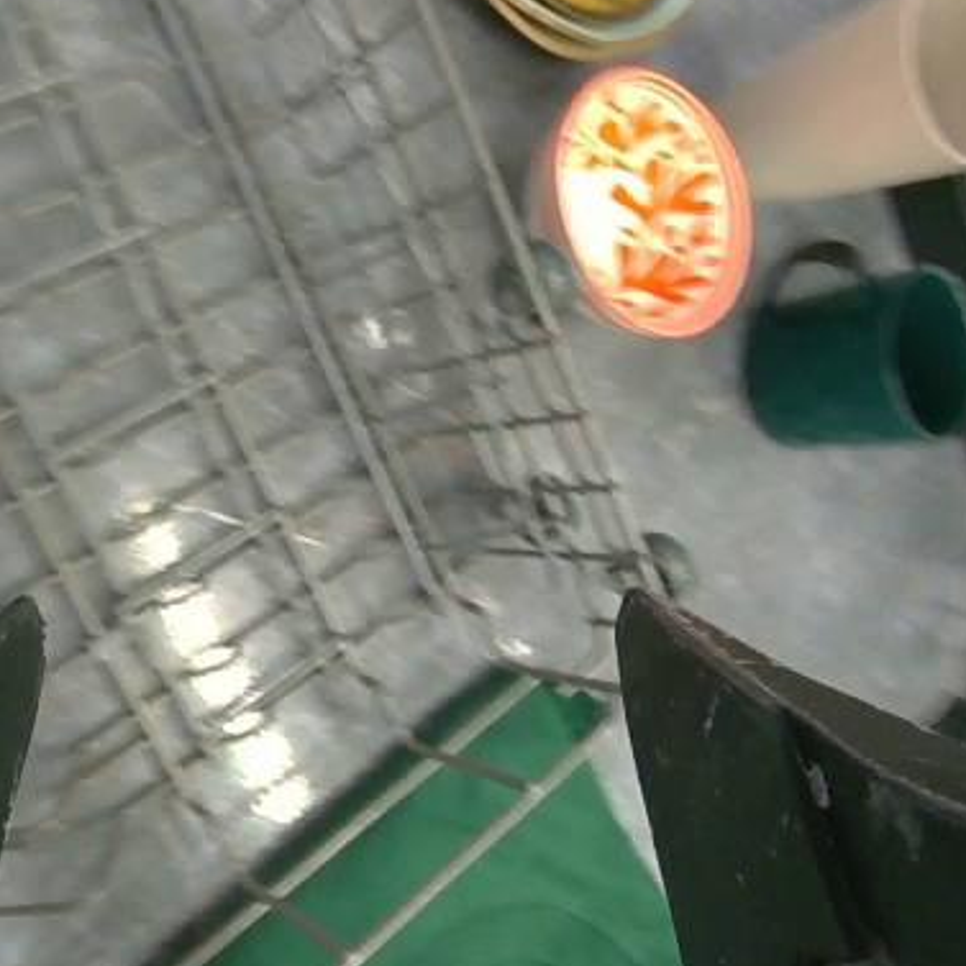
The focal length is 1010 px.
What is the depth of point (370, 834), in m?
0.389
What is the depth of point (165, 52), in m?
0.378
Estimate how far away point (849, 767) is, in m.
0.084
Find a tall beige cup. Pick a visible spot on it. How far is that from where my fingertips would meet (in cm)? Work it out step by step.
Where the fingertips would meet: at (328, 621), depth ≈ 14.9 cm
Tall beige cup: at (898, 96), depth ≈ 41.5 cm
Ahead = object depth - fingertip depth = 41.5 - 14.9 = 26.6 cm
Right of the fingertips ≈ 23.5 cm
Down from the fingertips ≈ -18.5 cm
Distance = sqrt(ahead^2 + right^2 + down^2) = sqrt(26.6^2 + 23.5^2 + (-18.5)^2) = 40.0 cm
